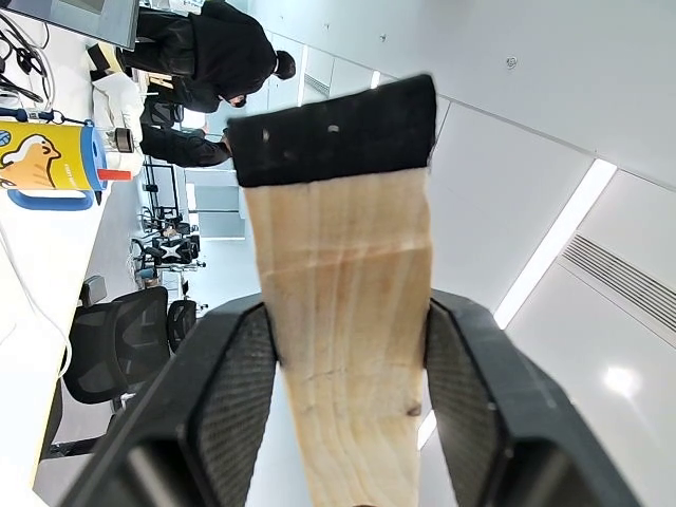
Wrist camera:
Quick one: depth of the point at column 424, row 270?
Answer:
roughly 0.077m
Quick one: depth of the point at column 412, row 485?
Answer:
roughly 0.103m
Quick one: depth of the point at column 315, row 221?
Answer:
roughly 0.075m
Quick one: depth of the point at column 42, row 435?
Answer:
roughly 0.620m
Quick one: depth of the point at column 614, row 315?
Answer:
roughly 1.487m
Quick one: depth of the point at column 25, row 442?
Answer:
roughly 0.555m
